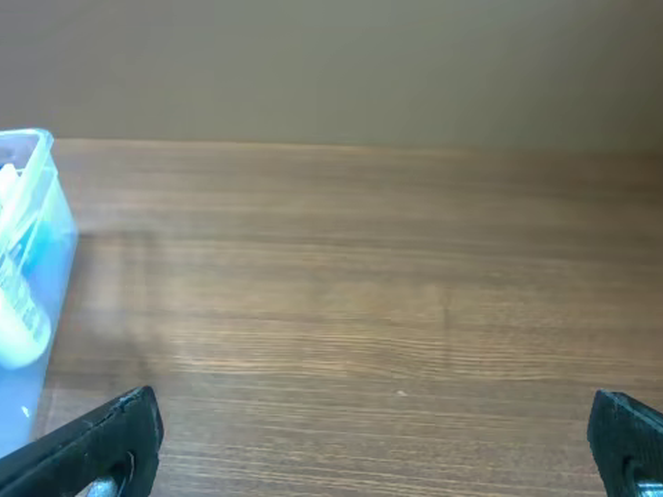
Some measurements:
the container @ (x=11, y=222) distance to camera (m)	0.27
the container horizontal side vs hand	left
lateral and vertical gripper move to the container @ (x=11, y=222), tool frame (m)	0.23 left, then 0.03 down
